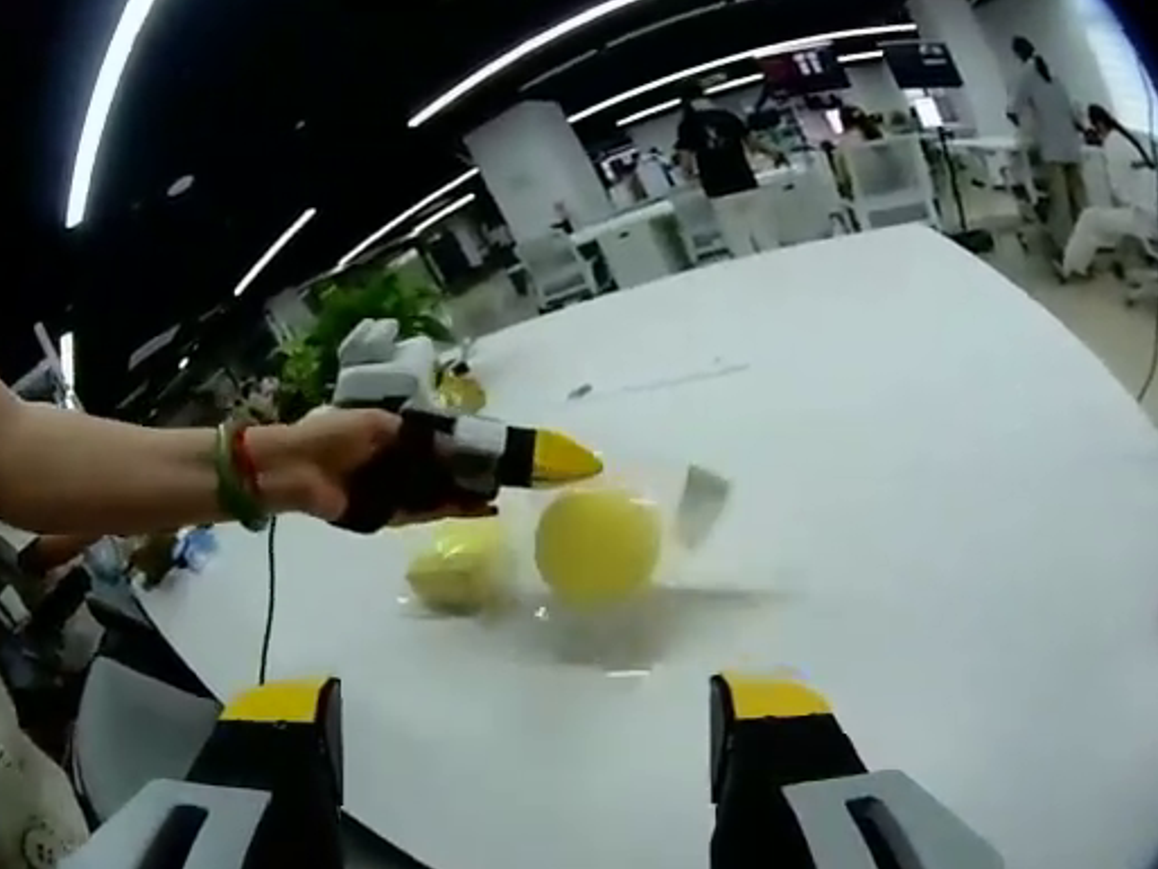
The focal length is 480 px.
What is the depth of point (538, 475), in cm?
29.8
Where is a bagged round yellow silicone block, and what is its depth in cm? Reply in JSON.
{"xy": [459, 576], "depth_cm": 39.5}
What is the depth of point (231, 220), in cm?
356.2
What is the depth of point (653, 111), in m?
4.328
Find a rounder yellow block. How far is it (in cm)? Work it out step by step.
Location: (599, 538)
Opposite edges: (536, 546), (660, 546)
Size in the image = 660 − 536 = 124 px
Real size ≈ 8.3 cm
Distance = focal length × real size / size in the image = 480 × 8.3 / 124 = 32.1 cm
